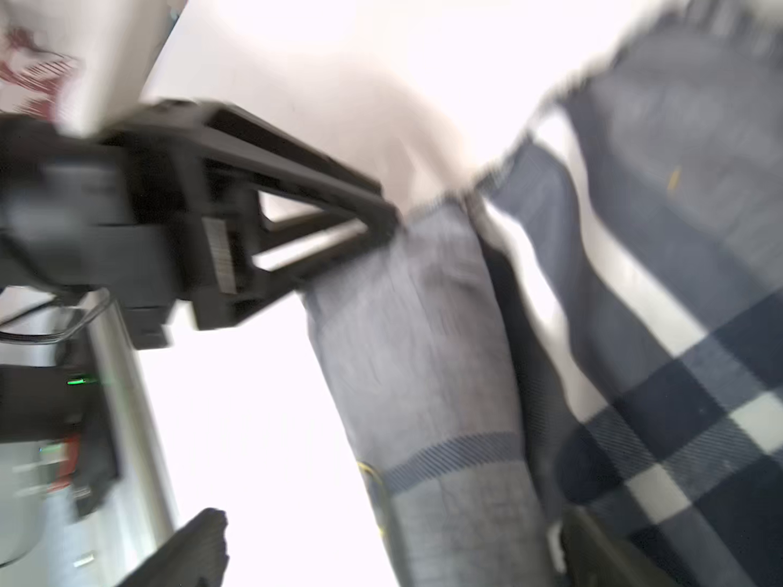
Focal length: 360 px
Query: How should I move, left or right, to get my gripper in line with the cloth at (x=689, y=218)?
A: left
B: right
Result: B
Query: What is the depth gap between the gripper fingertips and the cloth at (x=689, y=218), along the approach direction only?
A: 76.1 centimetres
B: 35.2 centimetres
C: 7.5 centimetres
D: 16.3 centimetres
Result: C
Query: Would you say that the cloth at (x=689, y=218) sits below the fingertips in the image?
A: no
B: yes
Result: A
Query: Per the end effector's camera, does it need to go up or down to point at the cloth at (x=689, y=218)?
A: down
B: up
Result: B
